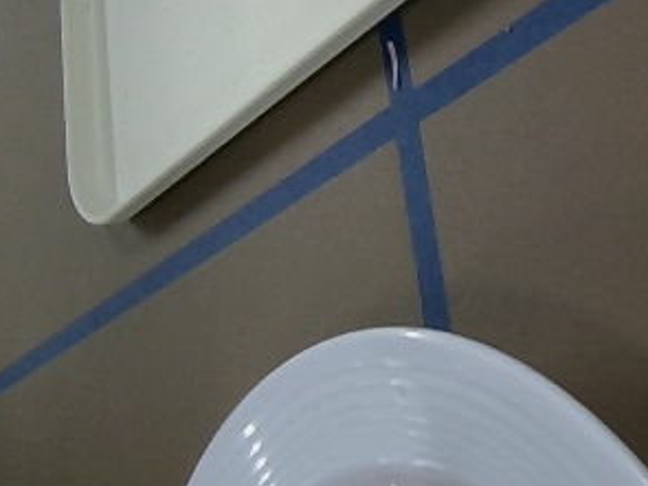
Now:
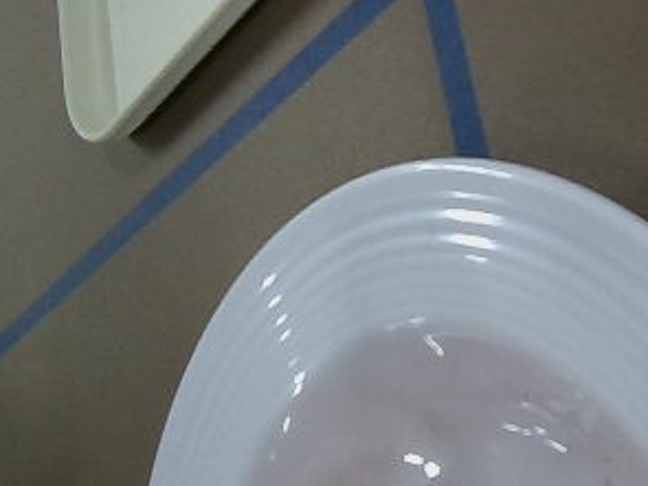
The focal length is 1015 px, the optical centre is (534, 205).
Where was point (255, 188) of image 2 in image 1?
[243, 290]
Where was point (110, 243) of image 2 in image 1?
[106, 311]
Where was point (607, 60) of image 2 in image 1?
[551, 249]
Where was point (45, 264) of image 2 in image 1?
[42, 317]
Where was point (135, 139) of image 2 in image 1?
[132, 222]
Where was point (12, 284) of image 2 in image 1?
[9, 329]
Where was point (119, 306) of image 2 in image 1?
[113, 372]
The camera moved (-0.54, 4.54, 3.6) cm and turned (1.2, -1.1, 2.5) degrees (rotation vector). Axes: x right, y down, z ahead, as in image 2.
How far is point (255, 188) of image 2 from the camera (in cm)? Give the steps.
Match in image 1: (243, 290)
Lens distortion: small
Without the rotation = (243, 290) rotated by (-1.2, 1.1, -2.5) degrees = (268, 323)
Parallax in y = 323 - 188 = 135 px
Pixels from centre = 323 - 205 = 118 px
Depth = (focal length * move down - pixels from centre * move ahead) / parallax = (1015 * 4.54 - 118 * 3.6) / 135 = (4608.1 - 424.8) / 135 = 4183.3 / 135 = 31.0 cm
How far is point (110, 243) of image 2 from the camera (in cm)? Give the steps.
Match in image 1: (106, 311)
Lens distortion: small
Without the rotation = (106, 311) rotated by (-1.2, 1.1, -2.5) degrees = (133, 350)
Parallax in y = 350 - 243 = 107 px
Pixels from centre = 350 - 205 = 145 px
Depth = (focal length * move down - pixels from centre * move ahead) / parallax = (1015 * 4.54 - 145 * 3.6) / 107 = (4608.1 - 522) / 107 = 4086.1 / 107 = 38.2 cm
